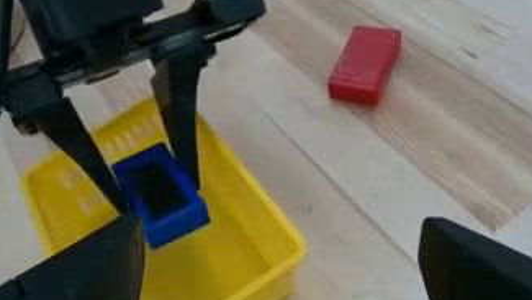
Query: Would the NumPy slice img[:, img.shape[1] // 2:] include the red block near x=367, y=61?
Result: yes
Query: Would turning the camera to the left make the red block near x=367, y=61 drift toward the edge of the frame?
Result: yes
